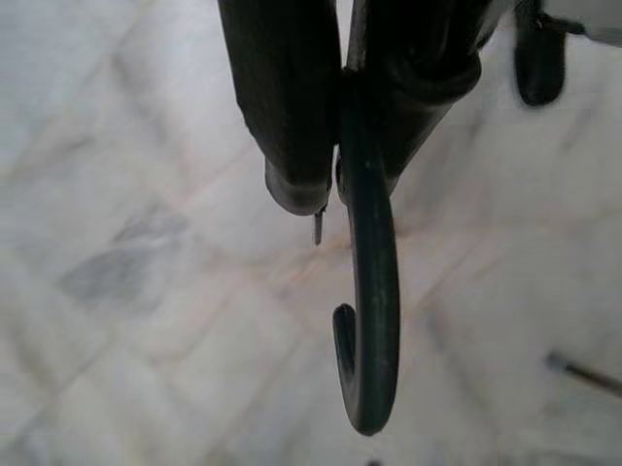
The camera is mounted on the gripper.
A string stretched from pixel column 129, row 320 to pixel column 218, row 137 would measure 14 in.
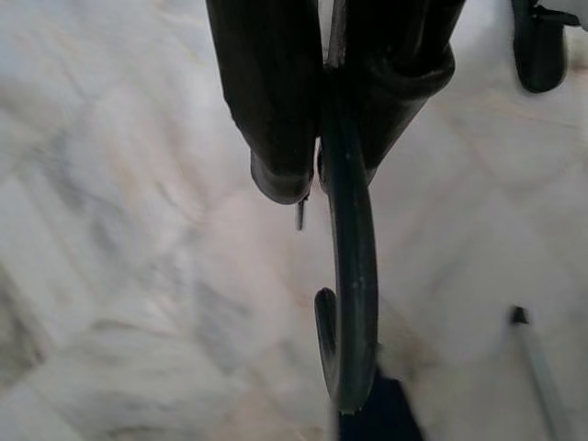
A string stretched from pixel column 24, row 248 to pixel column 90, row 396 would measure 14 in.
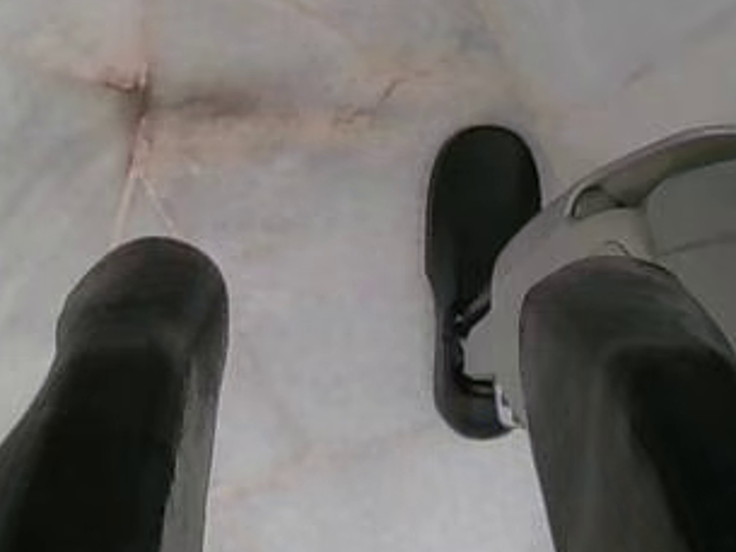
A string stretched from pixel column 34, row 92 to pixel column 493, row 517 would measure 16 in.
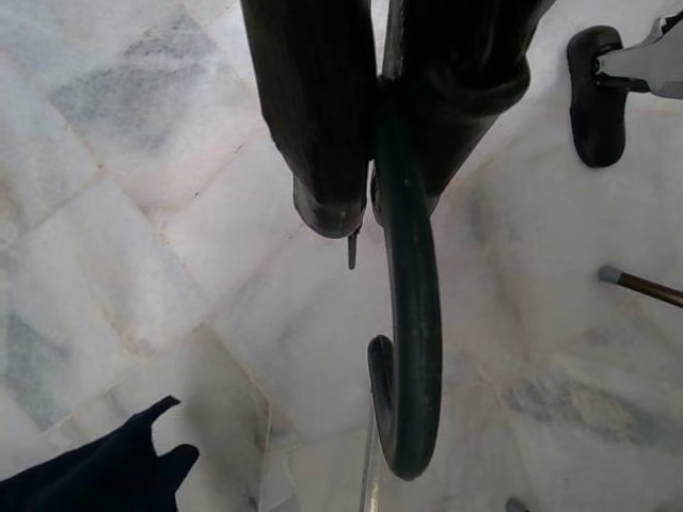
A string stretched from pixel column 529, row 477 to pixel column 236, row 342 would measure 20 in.
